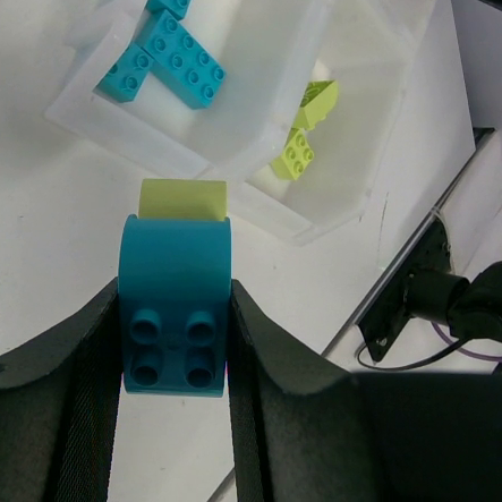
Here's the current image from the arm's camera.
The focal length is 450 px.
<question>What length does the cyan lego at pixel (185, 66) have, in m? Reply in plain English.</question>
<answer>Along its longest axis, the cyan lego at pixel (185, 66) measures 0.067 metres.</answer>
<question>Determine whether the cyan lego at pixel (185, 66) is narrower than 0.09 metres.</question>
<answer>yes</answer>
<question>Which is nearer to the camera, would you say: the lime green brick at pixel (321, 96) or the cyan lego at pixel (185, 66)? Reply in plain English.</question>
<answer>Looking at the lime green brick at pixel (321, 96) and the cyan lego at pixel (185, 66), the camera sits closer to the cyan lego.</answer>
